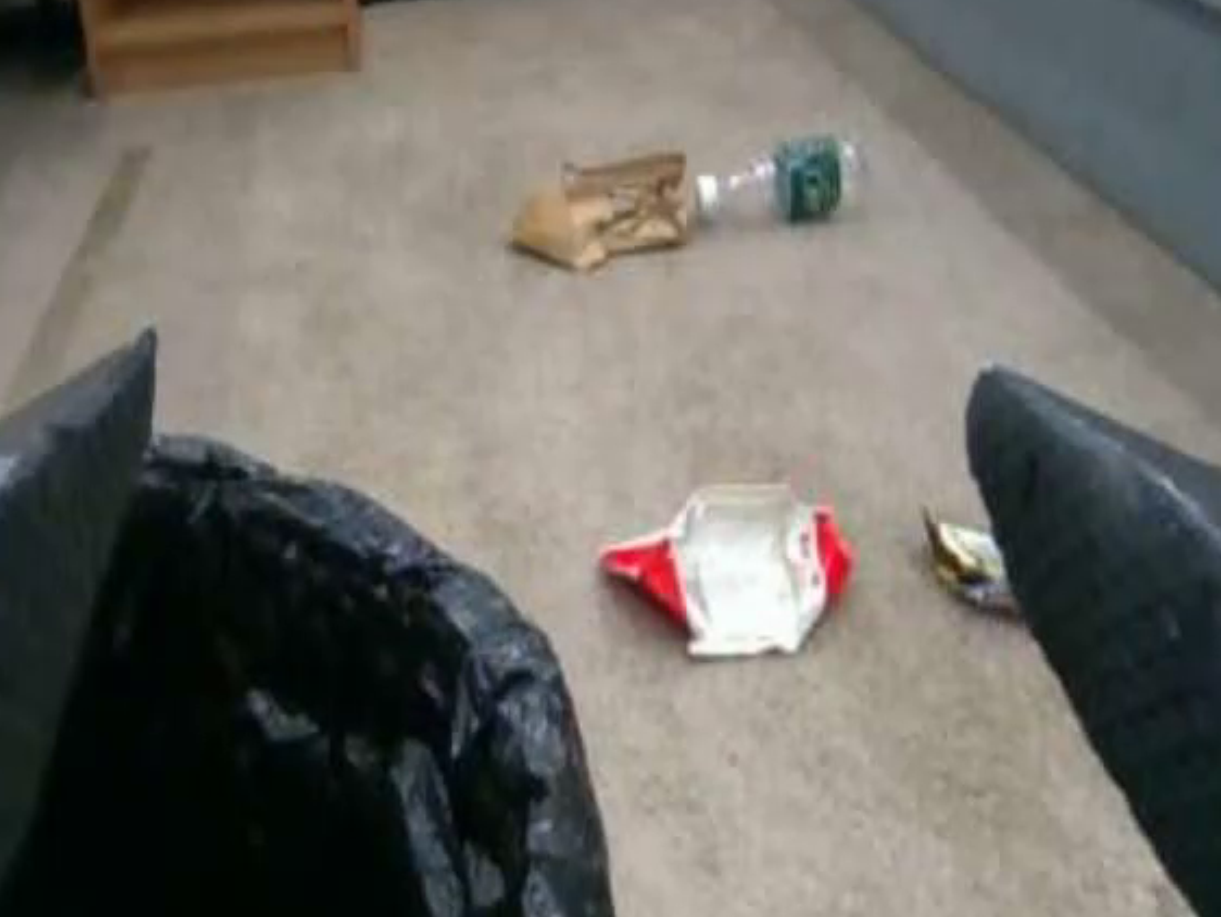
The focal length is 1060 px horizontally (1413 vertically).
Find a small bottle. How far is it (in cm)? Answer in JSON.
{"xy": [807, 177], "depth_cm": 110.0}
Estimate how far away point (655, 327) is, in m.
0.972
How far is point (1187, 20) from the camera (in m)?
0.956
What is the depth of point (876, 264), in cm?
104.5
